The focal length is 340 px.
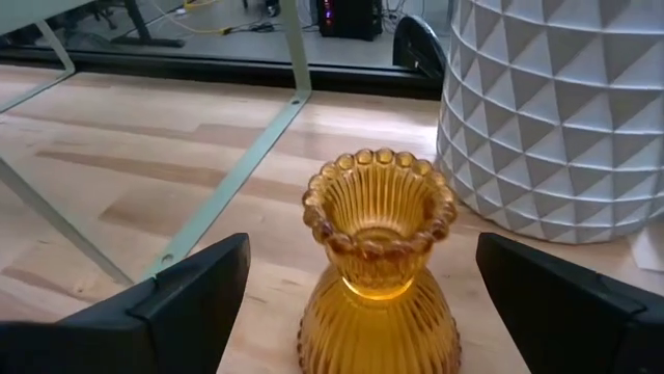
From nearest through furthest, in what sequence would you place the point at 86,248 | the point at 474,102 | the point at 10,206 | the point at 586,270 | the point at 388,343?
the point at 586,270 < the point at 388,343 < the point at 86,248 < the point at 474,102 < the point at 10,206

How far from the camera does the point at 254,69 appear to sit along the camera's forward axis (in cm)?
31.9

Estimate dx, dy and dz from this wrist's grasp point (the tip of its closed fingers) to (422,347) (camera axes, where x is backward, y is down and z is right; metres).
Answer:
(0.000, 0.034, 0.017)

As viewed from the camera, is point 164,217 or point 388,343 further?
point 164,217

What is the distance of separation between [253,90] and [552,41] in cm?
26.2

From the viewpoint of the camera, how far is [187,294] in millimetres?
69

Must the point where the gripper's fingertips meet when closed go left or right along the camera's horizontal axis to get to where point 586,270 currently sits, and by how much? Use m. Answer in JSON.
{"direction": "right", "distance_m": 0.047}

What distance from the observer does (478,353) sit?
142 mm

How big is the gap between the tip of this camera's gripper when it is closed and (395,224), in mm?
16

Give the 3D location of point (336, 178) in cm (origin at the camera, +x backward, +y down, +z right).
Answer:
(-9.2, -0.2, -0.1)

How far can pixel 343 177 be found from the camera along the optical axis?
0.093 metres

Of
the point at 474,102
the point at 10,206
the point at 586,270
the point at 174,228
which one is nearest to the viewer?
the point at 586,270

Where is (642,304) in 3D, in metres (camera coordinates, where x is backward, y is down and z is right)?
(-0.061, 0.022, 0.056)

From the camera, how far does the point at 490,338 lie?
14.6cm

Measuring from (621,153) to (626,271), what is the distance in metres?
0.068

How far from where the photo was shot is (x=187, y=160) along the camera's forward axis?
0.255m

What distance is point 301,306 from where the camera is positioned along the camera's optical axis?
16.3 centimetres

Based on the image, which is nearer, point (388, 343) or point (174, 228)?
point (388, 343)

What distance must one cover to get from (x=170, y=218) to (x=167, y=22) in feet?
12.206

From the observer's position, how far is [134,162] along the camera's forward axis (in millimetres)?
259

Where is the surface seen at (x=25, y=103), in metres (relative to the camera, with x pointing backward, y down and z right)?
(-0.348, -0.087, -0.327)

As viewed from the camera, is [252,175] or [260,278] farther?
[252,175]

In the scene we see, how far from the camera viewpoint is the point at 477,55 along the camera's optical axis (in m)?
0.145

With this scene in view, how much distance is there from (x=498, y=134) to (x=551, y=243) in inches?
2.75

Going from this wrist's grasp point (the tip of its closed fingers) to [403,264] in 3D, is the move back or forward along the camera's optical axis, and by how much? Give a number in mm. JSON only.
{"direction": "back", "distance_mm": 30}

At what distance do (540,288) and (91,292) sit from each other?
209mm

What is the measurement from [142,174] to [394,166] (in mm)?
224
